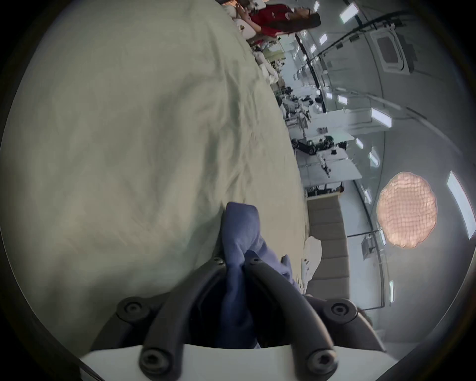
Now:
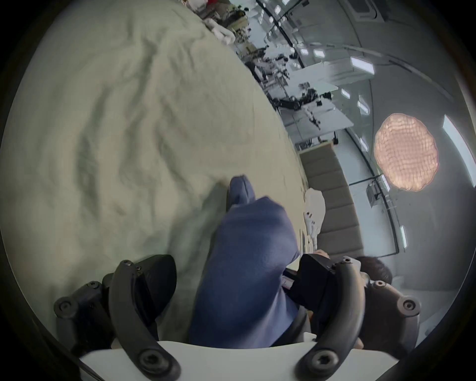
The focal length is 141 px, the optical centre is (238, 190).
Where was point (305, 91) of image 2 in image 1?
[322, 137]
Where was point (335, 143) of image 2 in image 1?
[341, 191]
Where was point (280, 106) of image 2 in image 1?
[296, 148]
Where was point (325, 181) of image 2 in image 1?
[326, 231]
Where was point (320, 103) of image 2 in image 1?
[334, 152]
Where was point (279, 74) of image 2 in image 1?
[301, 115]
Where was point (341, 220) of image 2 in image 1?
[333, 270]
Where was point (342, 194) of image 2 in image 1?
[339, 246]
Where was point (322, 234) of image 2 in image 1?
[314, 281]
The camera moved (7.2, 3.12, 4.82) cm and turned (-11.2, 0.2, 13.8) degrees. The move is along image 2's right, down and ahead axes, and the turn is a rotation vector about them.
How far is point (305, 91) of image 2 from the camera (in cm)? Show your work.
In image 1: (322, 137)
Lens distortion: too large to triangulate
Depth ~ 215.1 cm
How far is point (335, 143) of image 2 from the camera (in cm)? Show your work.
In image 1: (341, 191)
Lens distortion: too large to triangulate
Depth ~ 378.7 cm
